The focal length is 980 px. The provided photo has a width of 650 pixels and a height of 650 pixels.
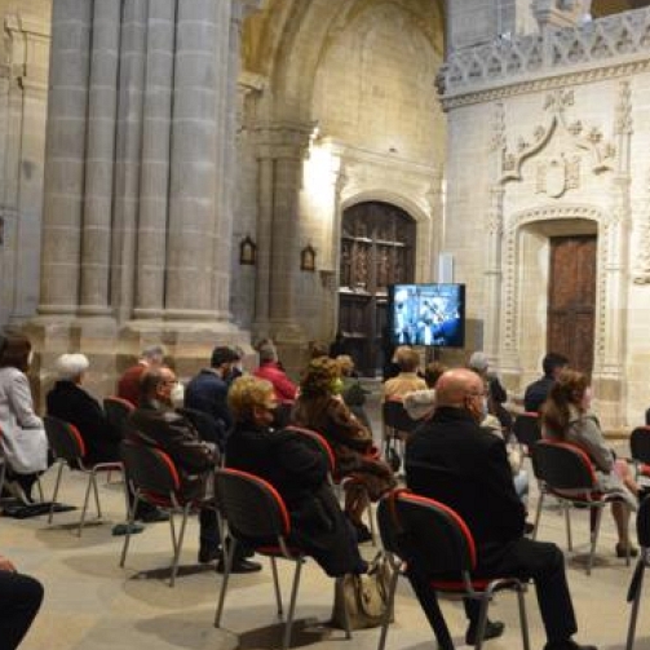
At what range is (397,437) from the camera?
356 inches

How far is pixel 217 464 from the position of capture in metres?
6.60

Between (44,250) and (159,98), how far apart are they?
2189 mm

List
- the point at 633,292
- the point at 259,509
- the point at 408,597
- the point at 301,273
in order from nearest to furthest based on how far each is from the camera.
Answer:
the point at 259,509 < the point at 408,597 < the point at 633,292 < the point at 301,273

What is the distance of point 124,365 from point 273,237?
10.5 meters

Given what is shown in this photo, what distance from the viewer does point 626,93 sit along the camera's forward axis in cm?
1336

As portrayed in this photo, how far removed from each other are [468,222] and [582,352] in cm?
267

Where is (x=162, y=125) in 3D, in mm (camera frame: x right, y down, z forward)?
(-1828, -2235, 11105)

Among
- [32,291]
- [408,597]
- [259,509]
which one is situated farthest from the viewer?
[32,291]

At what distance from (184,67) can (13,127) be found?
7.65 metres

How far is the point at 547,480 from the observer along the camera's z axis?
19.7 feet

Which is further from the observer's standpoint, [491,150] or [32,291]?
[32,291]

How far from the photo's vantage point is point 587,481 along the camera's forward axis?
5.79 metres

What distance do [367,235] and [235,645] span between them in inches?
743

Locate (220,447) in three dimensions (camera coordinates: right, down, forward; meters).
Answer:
(-0.76, 0.89, 7.12)

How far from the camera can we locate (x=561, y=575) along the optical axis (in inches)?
159

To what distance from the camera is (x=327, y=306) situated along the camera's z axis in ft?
71.6

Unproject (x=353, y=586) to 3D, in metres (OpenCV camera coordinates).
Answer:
(0.13, 1.24, 4.63)

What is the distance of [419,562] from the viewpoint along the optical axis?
3903 mm

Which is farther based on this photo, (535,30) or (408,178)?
(408,178)

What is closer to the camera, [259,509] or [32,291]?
[259,509]

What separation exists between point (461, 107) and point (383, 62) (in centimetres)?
804

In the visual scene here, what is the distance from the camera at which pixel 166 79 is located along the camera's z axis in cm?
1112
